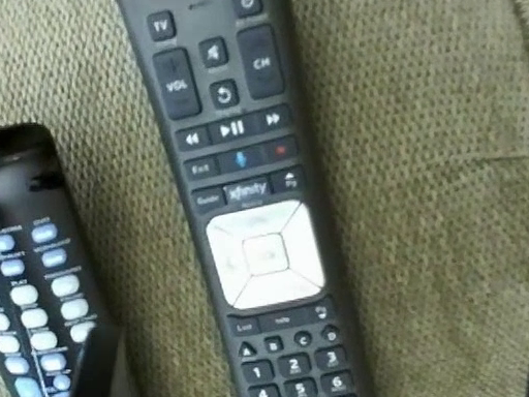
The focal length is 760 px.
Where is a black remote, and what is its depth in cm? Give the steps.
Location: (209, 19)
Edge pixels: (192, 233), (329, 203)
Size in pixels = sqrt((329 - 192)^2 + (233 - 203)^2) = 140 px
Physical size ≈ 4.5 cm
Depth = focal length * physical size / size in pixels = 760 * 4.5 / 140 = 24.4 cm
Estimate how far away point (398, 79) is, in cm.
25.4
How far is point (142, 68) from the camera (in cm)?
23.4
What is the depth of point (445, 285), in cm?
26.8
